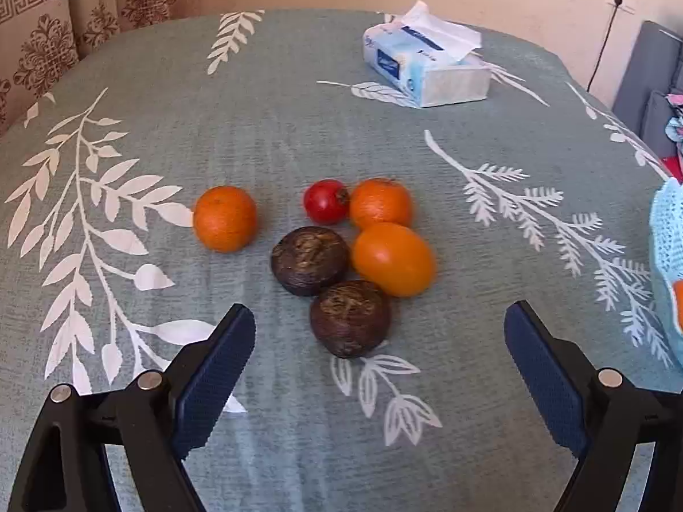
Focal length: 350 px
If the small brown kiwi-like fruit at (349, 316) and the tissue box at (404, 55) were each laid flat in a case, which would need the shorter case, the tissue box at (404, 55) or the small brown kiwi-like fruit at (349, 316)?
The small brown kiwi-like fruit.

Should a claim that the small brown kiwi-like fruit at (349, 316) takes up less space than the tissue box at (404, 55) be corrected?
No.

